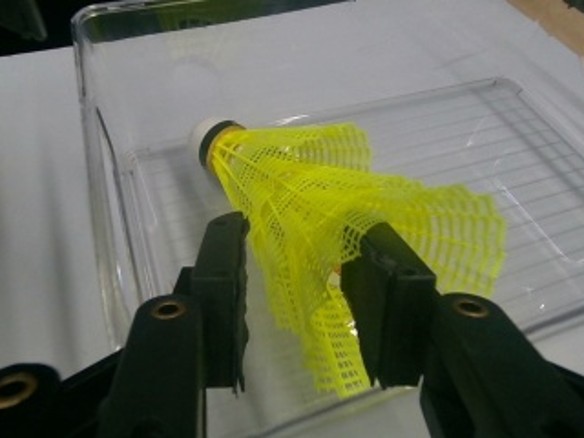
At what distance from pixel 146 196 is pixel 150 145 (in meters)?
0.03

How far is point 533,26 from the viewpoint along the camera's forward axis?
0.33 meters

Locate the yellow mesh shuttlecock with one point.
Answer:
[312,198]

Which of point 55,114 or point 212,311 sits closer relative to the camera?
point 212,311

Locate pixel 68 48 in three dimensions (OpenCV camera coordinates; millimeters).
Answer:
(-145, -111, 245)

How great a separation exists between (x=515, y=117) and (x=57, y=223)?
26.8cm

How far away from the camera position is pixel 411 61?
0.28m

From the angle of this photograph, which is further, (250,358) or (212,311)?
(250,358)

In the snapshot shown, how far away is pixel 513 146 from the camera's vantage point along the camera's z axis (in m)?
0.24

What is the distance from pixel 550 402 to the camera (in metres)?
0.05

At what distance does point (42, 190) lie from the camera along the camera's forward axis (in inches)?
7.24

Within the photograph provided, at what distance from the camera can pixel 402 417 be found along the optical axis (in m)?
0.15

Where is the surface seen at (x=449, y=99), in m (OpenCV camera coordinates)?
(0.099, -0.076, 0.260)

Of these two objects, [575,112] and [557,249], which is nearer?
[557,249]

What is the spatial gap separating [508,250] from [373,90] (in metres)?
0.12

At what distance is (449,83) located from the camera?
270 mm

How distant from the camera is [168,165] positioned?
7.88 inches

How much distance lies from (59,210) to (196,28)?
0.17 m
